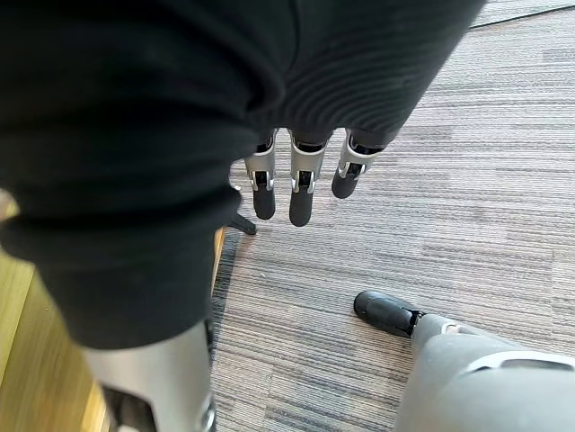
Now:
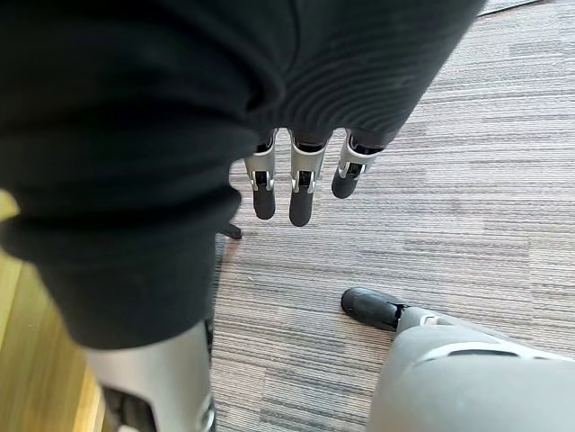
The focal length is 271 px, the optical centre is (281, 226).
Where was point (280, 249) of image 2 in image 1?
[294, 247]
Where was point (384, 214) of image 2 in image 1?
[403, 218]
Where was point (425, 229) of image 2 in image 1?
[445, 236]
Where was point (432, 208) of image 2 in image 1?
[454, 214]
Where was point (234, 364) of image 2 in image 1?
[242, 359]
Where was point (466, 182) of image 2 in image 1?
[491, 189]
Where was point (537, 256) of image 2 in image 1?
[561, 270]
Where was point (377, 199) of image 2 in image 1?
[397, 202]
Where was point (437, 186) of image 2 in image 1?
[461, 192]
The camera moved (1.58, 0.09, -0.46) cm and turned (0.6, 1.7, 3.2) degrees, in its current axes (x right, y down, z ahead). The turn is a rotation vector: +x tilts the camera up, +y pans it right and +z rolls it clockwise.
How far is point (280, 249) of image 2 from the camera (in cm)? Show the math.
In image 1: (294, 247)
Lens distortion: small
With the camera's turn undone = (294, 247) rotated by (-0.6, -1.7, -3.2) degrees = (287, 249)
Shift in x = 287 - 280 = 7 px, too small to triangulate
Depth by eye: about 61.3 cm
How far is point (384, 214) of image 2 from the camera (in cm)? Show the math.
In image 1: (403, 218)
Lens distortion: small
With the camera's turn undone = (403, 218) rotated by (-0.6, -1.7, -3.2) degrees = (393, 214)
Shift in x = 393 - 384 = 9 px, too small to triangulate
Depth by eye: about 56.1 cm
